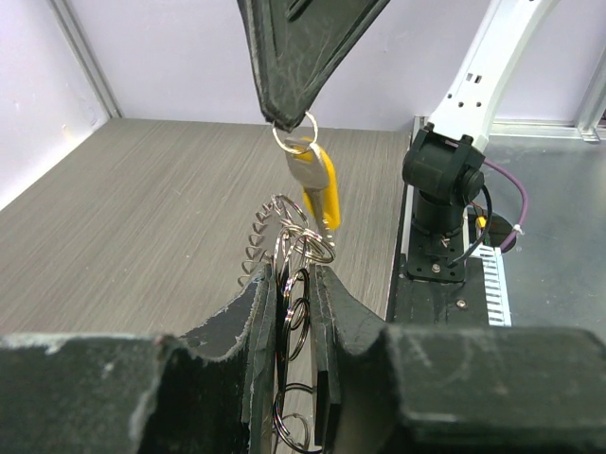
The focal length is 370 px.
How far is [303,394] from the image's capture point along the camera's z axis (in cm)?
38.2

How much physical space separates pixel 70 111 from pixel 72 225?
1.111ft

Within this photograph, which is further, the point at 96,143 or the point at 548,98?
the point at 96,143

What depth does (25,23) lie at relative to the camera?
0.697 meters

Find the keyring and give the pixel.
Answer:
(282,248)

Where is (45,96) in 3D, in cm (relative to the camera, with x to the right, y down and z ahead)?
(-52.8, -27.0, 75.2)

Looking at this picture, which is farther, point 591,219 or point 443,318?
point 591,219

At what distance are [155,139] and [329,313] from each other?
80.5cm

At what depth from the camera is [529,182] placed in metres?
0.574

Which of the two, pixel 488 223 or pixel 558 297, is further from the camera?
pixel 488 223

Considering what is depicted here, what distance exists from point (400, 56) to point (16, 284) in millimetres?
713

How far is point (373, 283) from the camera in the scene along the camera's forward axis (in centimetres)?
47.3

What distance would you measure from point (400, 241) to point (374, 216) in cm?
6.1

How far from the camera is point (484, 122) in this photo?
398mm

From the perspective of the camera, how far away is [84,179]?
0.713 m

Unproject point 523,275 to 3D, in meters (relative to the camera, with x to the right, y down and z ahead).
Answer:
(0.271, 0.058, 0.455)

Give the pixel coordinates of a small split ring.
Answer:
(295,132)

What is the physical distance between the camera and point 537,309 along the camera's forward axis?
421mm

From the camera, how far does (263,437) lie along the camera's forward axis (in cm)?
8.0
